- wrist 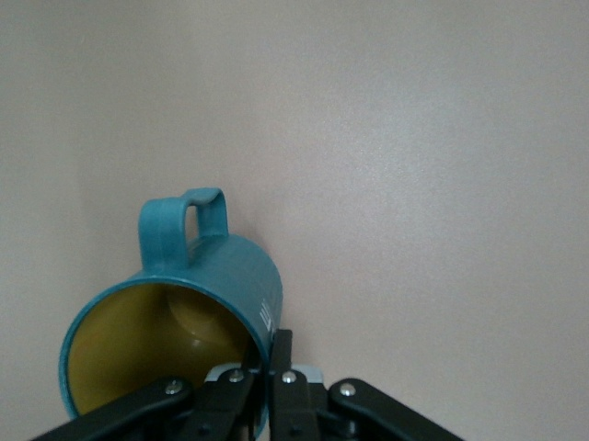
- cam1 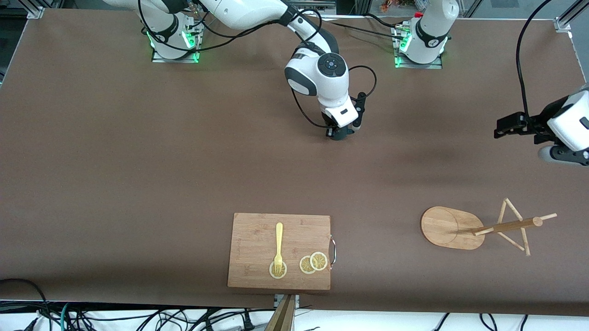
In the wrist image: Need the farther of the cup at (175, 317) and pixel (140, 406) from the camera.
That's the cup at (175, 317).
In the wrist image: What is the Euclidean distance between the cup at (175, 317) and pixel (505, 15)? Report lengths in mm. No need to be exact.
Roughly 279 mm.
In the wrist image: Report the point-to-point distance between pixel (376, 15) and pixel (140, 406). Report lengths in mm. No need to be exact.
That's roughly 247 mm.
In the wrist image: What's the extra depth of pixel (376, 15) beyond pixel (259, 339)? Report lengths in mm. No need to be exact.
Roughly 102 mm farther from the camera.
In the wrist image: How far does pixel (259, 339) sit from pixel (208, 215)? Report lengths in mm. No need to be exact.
~94 mm
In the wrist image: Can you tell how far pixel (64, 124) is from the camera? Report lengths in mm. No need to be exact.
Roughly 227 mm.
